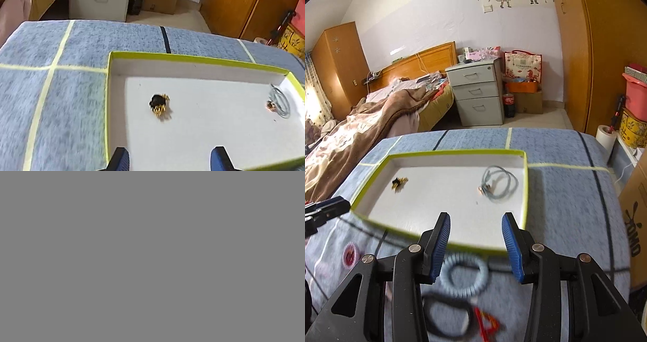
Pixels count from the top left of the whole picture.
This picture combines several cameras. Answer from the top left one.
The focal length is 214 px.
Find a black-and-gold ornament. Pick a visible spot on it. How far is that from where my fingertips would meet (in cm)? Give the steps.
Where the fingertips would meet: pixel (168, 153), depth ≈ 13.1 cm
Black-and-gold ornament: pixel (160, 104), depth ≈ 22.0 cm
Forward = object depth - fingertip depth = 22.0 - 13.1 = 8.9 cm
Right of the fingertips ≈ -0.8 cm
Down from the fingertips ≈ -2.8 cm
Total distance = sqrt(forward^2 + right^2 + down^2) = sqrt(8.9^2 + (-0.8)^2 + (-2.8)^2) = 9.4 cm
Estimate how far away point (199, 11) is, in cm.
175.8
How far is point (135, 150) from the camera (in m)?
0.190
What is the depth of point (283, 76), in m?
0.312
